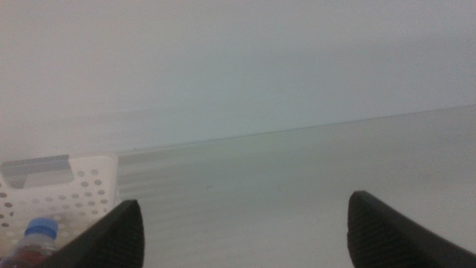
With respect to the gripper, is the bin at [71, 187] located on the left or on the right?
left
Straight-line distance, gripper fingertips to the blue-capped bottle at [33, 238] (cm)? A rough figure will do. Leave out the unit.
36
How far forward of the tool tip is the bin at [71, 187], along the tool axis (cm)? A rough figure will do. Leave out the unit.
26
